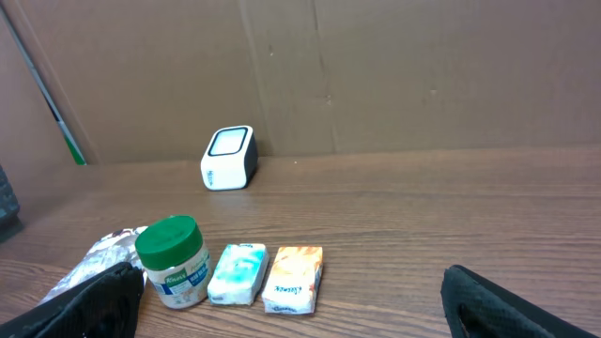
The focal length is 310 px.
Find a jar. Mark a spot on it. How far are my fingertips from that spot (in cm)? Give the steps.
Where the fingertips would meet: pixel (297, 279), depth: about 9.5 cm
Jar: pixel (172, 250), depth: about 30.2 cm
Forward = object depth - fingertip depth = 30.2 - 9.5 = 20.7 cm
Right of the fingertips: about -12.5 cm
Down from the fingertips: about 4.7 cm
Distance = sqrt(forward^2 + right^2 + down^2) = sqrt(20.7^2 + (-12.5)^2 + 4.7^2) = 24.6 cm
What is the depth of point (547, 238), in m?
0.326
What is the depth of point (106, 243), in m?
0.416
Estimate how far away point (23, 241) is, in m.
0.551
